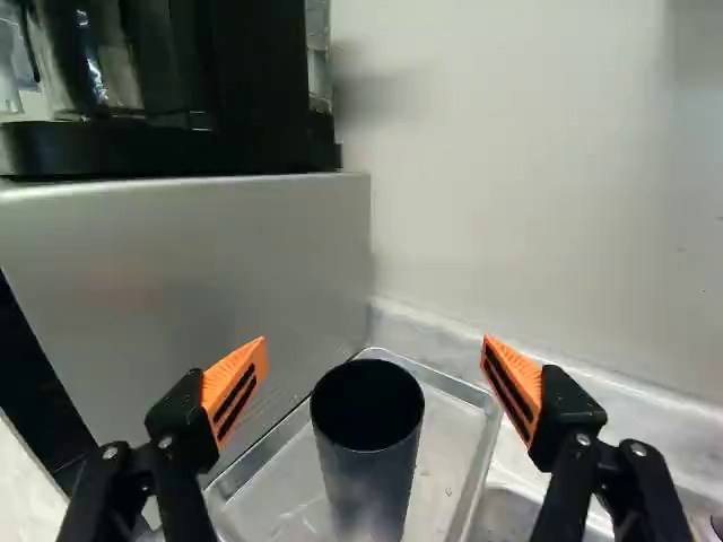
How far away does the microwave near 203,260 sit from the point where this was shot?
About 215 mm.
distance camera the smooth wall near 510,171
That's 345 mm.
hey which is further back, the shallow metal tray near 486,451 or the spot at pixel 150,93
The shallow metal tray near 486,451 is more distant.
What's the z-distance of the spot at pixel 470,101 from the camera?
Roughly 344 mm from the viewpoint.
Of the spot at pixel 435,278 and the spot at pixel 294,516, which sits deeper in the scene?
Probably the spot at pixel 435,278.
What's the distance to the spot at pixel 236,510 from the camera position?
Somewhere near 275 mm.
